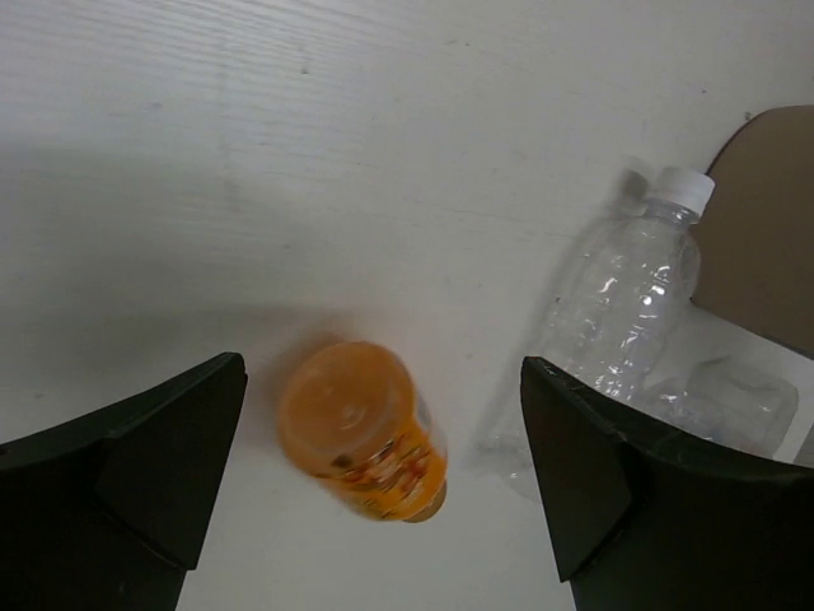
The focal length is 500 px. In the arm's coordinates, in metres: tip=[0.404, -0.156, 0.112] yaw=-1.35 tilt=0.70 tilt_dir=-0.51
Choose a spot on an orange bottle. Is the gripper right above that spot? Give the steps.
Orange bottle: at (354, 425)
Spot straight below the gripper: (284, 278)
Offset right in the picture ≈ 0.007 m
Offset up in the picture ≈ -0.049 m
Picture right, in the arm's axes = (cos(yaw), sin(yaw)) = (cos(-1.35), sin(-1.35)) = (0.219, -0.976)
Picture up, in the arm's axes = (-sin(yaw), cos(yaw)) = (0.976, 0.219)
Move = offset right × picture right + offset up × picture up = 0.007 × (0.219, -0.976) + (-0.049) × (0.976, 0.219) = (-0.046, -0.018) m
Target = tip + move = (0.404, -0.156) + (-0.046, -0.018) = (0.358, -0.174) m
Length of the move = √((-0.046)² + (-0.018)²) = 0.049 m
Lined up (within 0.02 m)? 0.049 ≥ 0.02, so no
